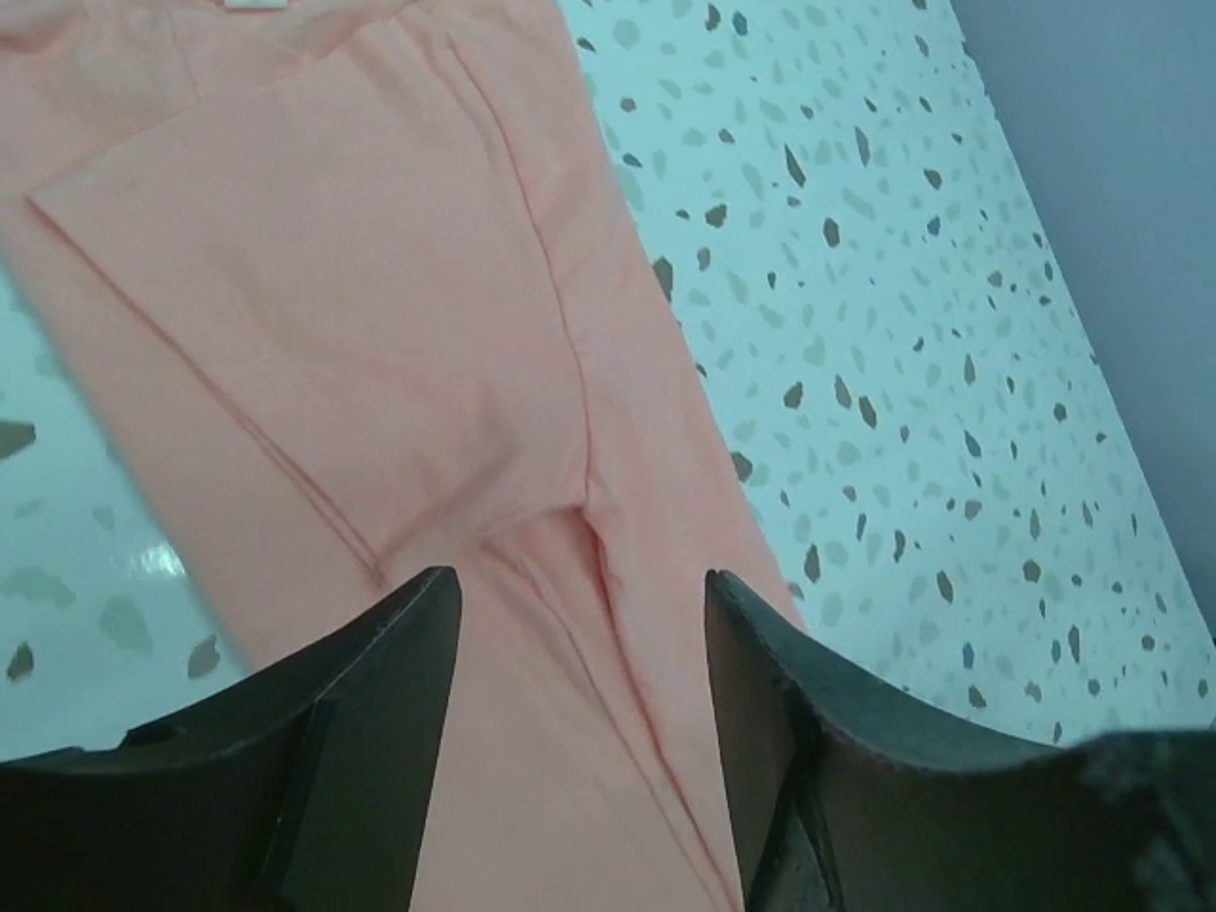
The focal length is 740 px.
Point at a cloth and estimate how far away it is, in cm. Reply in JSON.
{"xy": [318, 242], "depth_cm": 28.7}
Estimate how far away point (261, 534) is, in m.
0.260
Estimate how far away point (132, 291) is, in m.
0.251
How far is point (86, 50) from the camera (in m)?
0.256
